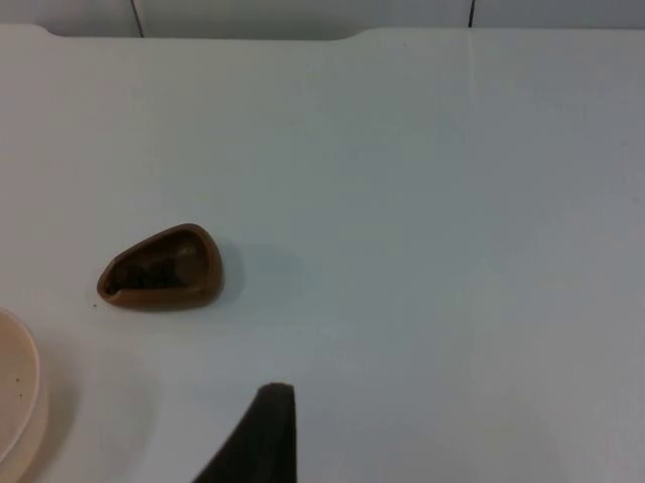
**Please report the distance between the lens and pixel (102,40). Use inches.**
Roughly 29.1 in.

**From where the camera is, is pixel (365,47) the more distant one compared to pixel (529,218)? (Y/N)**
Y.

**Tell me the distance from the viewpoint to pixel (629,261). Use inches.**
Roughly 19.3 in.

